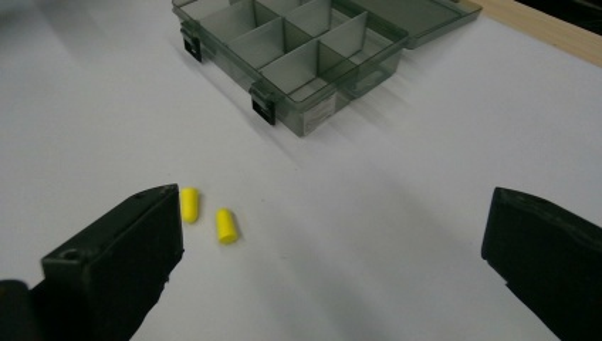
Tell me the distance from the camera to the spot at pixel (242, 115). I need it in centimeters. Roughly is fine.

approx. 28 centimetres

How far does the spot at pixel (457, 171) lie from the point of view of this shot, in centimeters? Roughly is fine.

approx. 24 centimetres

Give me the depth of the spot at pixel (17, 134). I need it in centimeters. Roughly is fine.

approx. 28 centimetres

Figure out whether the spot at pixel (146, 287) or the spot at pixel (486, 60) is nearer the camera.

the spot at pixel (146, 287)

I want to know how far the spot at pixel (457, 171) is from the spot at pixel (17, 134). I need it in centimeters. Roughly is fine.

approx. 38 centimetres

